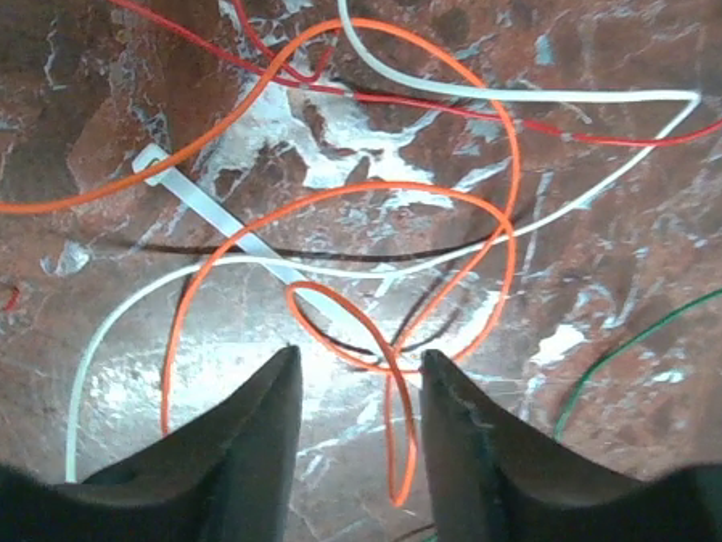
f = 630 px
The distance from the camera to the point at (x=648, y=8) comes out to 18 centimeters.
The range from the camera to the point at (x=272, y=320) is 19 centimeters.
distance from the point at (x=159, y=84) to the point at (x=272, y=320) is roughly 7 centimeters
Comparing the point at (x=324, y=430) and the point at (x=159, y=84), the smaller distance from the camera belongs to the point at (x=159, y=84).
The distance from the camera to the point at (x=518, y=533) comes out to 6 centimeters.
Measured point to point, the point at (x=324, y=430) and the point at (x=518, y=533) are 16 centimeters apart.
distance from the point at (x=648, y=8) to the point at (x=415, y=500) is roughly 19 centimeters
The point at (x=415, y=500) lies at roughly 25 centimeters from the camera.
